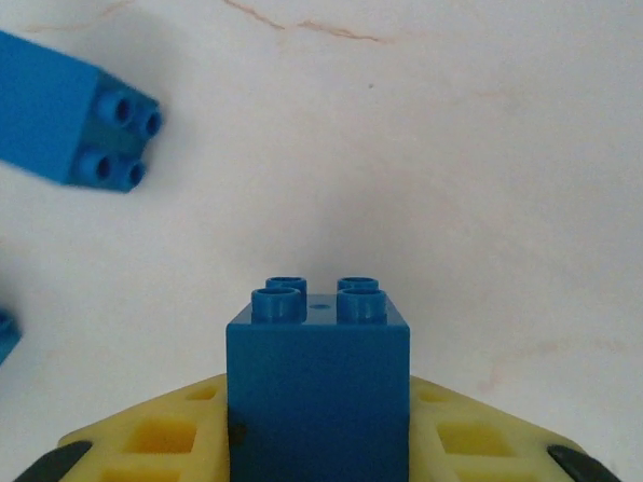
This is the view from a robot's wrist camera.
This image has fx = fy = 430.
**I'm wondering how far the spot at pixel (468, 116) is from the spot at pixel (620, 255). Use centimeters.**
5.9 cm.

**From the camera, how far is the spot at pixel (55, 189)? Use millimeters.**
139 mm.

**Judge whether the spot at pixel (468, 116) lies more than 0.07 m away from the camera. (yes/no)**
Yes.

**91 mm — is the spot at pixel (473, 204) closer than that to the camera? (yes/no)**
No.

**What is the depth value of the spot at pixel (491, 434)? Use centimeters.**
6.8 cm.

